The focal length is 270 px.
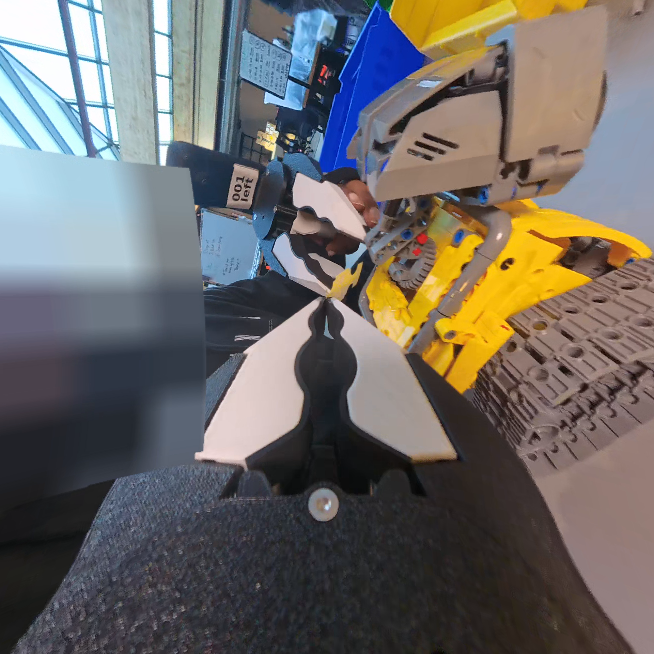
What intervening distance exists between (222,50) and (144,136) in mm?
2378

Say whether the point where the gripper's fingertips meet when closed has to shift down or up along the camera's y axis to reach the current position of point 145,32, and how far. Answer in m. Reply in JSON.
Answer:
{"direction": "up", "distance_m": 3.768}

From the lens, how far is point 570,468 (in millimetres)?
159

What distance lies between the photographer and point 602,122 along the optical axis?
18.1 cm

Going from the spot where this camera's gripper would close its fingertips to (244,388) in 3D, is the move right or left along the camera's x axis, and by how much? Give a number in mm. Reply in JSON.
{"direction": "left", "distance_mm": 25}

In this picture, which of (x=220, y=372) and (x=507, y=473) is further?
(x=220, y=372)

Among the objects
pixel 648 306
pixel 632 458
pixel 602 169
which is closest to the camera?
pixel 648 306

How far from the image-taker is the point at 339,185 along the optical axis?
216 mm

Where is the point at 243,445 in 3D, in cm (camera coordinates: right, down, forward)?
(-2.0, 2.8, 6.6)

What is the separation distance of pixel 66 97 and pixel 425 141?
715.4 centimetres

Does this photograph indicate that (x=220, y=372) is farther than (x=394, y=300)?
No

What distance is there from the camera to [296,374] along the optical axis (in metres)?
0.087

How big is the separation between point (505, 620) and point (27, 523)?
0.393 m

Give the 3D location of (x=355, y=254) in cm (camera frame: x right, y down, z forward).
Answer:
(5.4, -13.6, 51.9)

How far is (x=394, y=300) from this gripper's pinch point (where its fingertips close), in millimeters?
40

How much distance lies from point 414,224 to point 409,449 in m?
0.099

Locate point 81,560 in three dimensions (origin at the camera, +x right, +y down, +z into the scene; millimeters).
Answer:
(-42, 40, 47)

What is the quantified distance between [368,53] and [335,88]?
8.965 ft

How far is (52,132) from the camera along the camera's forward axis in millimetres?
4478

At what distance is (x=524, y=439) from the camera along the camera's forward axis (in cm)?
12.3

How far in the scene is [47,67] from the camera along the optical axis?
4.199 metres

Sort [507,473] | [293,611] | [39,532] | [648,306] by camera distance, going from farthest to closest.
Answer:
[39,532] > [648,306] > [507,473] > [293,611]

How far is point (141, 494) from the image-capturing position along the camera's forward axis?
0.056m

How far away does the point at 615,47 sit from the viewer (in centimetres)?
18.2

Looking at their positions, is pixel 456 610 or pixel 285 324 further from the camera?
pixel 285 324

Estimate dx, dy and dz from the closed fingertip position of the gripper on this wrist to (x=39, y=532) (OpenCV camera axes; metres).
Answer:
(-0.265, 0.204, 0.100)

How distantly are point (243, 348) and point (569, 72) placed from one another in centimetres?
38.6
